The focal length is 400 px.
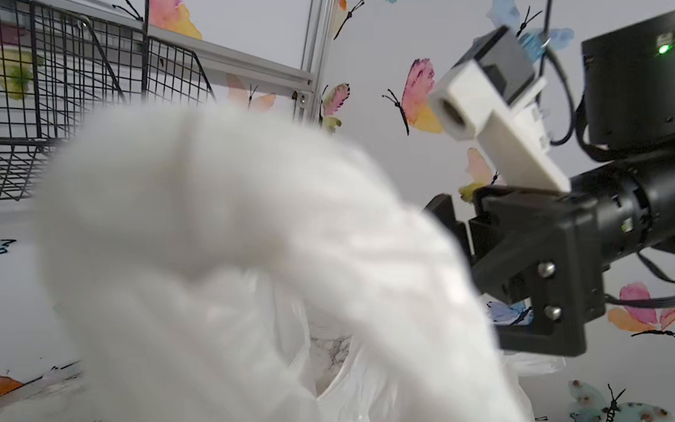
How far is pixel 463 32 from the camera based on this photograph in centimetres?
68.9

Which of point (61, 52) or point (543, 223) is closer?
point (543, 223)

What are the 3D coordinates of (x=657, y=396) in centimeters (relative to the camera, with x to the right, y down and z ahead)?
(52.8, 28.5, 59.0)

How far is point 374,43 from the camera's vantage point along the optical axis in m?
0.768

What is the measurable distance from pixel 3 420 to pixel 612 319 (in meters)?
0.843

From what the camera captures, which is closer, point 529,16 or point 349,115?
point 529,16

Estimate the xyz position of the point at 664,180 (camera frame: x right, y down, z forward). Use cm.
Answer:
(16.4, -1.4, 19.3)

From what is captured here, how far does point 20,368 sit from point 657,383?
925 mm

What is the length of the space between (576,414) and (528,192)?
0.668m

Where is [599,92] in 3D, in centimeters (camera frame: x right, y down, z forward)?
(13.9, -5.8, 21.3)

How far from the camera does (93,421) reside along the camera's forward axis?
0.452 meters

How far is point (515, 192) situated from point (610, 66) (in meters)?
0.076

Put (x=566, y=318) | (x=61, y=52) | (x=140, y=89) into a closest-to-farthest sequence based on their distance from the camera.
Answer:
(x=566, y=318) < (x=61, y=52) < (x=140, y=89)

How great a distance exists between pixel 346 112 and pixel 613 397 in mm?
685

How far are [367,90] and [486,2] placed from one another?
236 millimetres

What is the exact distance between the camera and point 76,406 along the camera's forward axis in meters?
0.466

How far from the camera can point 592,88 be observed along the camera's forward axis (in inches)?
8.58

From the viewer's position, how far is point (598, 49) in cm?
21.0

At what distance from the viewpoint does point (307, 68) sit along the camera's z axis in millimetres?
801

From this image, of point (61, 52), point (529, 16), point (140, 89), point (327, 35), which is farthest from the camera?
point (327, 35)

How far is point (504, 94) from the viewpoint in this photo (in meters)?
0.186

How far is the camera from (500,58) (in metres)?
0.183

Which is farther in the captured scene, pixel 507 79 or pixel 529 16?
pixel 529 16
